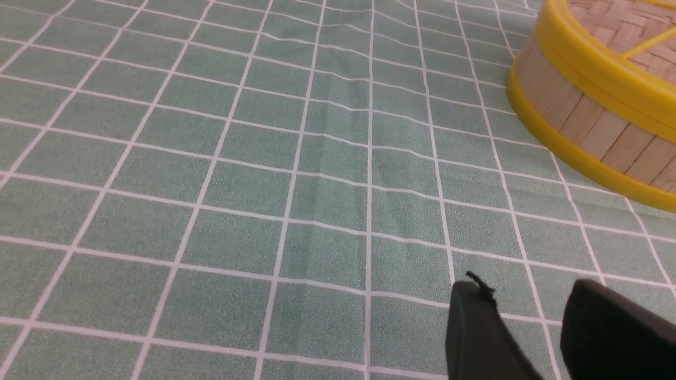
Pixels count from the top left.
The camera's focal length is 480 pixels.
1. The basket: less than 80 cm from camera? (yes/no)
yes
